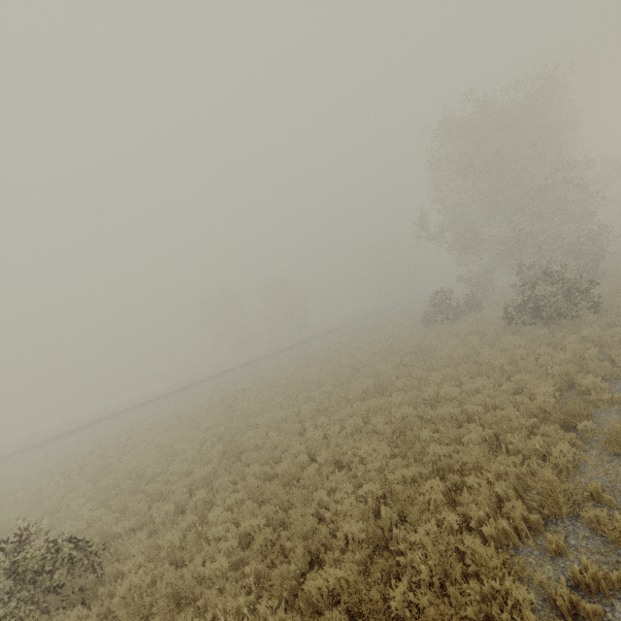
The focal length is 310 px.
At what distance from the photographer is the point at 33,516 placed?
11.7 metres

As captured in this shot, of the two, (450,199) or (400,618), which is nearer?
(400,618)

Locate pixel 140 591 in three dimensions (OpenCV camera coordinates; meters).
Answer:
(-3.48, 5.75, 6.35)

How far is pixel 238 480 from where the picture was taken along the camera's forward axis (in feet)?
33.4

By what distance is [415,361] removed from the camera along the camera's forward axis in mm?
16516

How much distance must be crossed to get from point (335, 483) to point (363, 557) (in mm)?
2428

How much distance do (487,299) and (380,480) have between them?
28215 millimetres

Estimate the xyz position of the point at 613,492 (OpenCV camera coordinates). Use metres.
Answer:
(5.33, 3.20, 5.46)

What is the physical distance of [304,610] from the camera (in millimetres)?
5172

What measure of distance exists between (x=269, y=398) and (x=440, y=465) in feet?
41.7

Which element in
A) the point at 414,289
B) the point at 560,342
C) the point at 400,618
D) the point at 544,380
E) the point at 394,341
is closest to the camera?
the point at 400,618

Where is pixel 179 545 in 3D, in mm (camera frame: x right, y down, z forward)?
(-3318, 5983, 7895)

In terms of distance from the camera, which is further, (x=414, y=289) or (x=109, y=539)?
(x=414, y=289)

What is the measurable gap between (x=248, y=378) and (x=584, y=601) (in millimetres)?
26194

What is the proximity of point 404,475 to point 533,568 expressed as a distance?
3.18 m

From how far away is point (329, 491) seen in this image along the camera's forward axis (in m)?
8.11

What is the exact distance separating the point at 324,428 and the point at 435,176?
2792cm

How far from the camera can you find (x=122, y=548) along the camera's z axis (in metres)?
8.27

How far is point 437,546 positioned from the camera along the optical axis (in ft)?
18.2

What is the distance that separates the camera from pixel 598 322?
46.3ft

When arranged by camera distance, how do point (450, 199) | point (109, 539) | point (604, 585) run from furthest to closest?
1. point (450, 199)
2. point (109, 539)
3. point (604, 585)

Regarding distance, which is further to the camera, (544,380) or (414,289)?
(414,289)

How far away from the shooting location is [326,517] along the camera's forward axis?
704 centimetres
